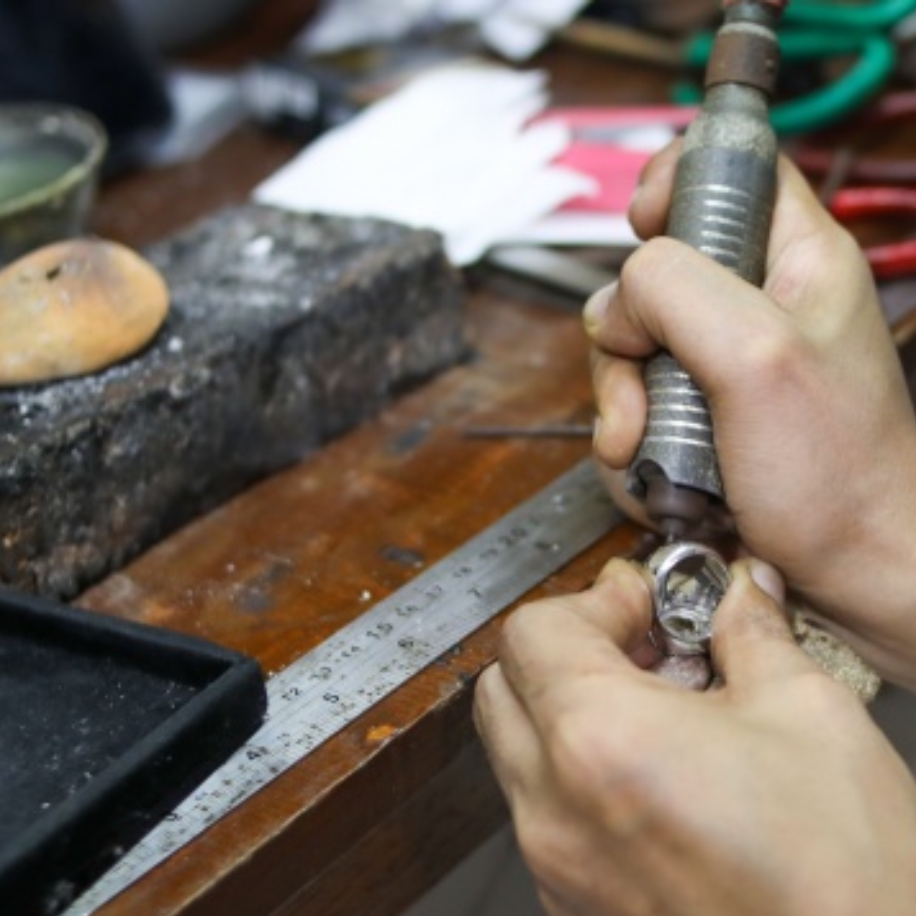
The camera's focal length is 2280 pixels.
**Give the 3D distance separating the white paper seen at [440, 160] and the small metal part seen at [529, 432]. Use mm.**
Roughly 143mm in a straight line.

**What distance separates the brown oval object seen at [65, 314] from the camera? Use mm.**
About 647mm.

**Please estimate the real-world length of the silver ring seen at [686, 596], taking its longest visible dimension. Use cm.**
Estimated 3.0cm.

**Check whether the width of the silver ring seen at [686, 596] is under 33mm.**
yep

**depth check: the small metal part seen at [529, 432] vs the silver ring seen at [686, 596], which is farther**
The small metal part lies farther out.

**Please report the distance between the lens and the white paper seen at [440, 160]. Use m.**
0.797m or so.

